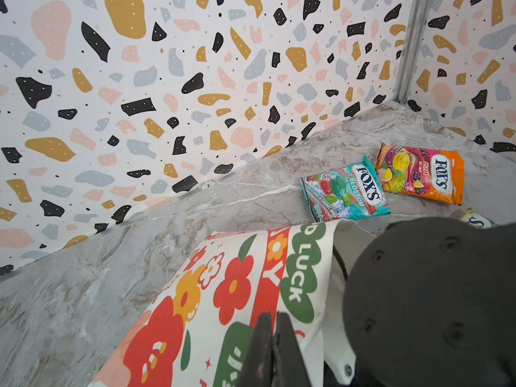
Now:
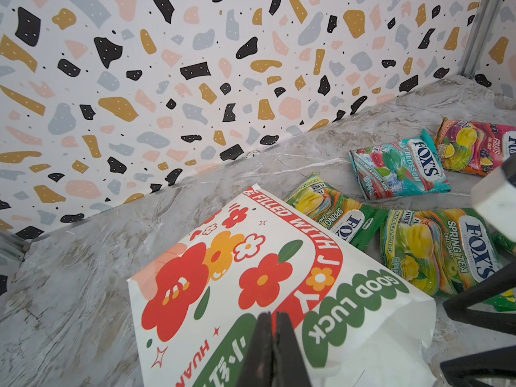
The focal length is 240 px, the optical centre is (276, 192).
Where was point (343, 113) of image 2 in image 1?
[294, 139]
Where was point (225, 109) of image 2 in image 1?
[174, 142]
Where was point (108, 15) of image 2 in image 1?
[32, 54]
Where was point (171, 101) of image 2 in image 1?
[113, 138]
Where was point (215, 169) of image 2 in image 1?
[167, 202]
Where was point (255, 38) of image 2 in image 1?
[200, 74]
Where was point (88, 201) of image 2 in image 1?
[17, 251]
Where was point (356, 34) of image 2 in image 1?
[299, 68]
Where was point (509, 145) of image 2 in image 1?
[436, 168]
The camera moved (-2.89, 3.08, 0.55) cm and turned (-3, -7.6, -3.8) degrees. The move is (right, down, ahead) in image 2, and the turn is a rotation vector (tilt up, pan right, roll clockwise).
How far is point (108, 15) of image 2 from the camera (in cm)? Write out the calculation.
Same point in image 1: (32, 54)
Lens distortion: small, but non-square pixels can throw off triangulation
Depth ≈ 37.4 cm
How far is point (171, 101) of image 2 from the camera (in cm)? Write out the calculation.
Same point in image 1: (113, 138)
Lens distortion: small, but non-square pixels can throw off triangulation
Depth ≈ 48.4 cm
